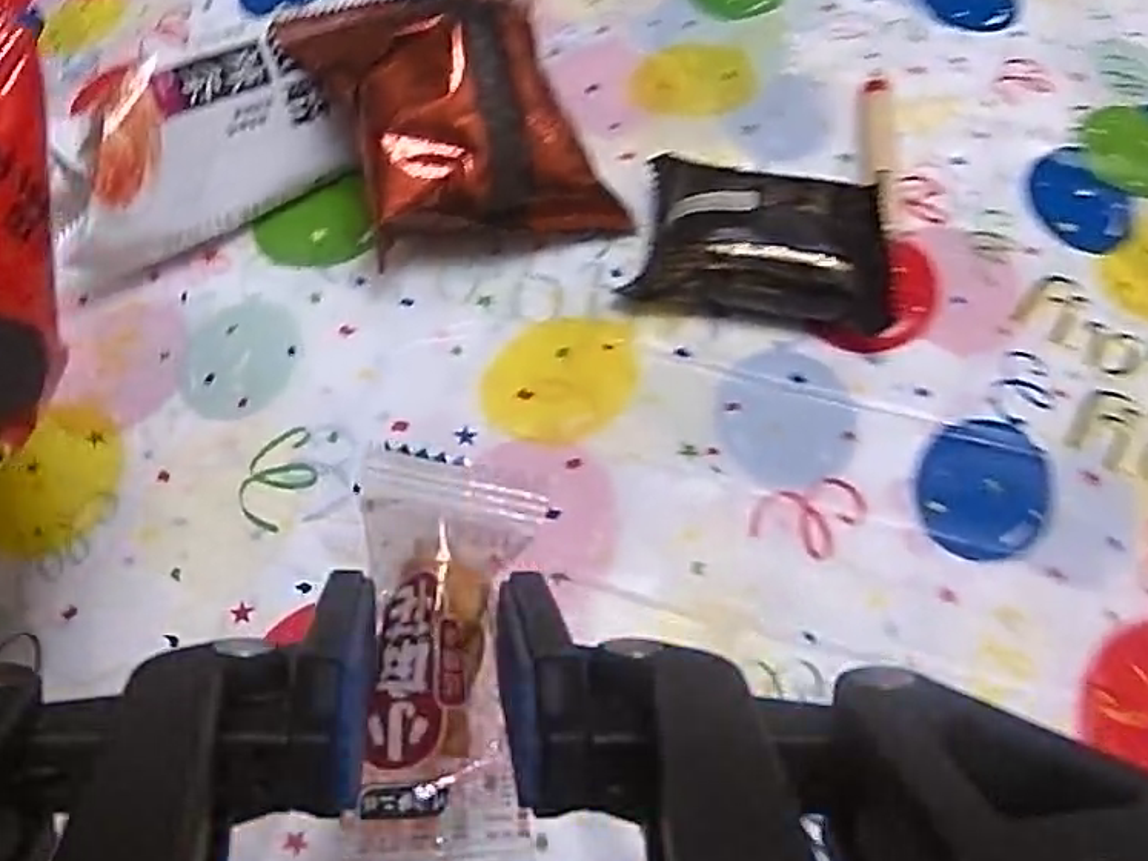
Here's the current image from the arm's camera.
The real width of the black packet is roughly 0.041 metres.
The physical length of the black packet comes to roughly 0.067 metres.
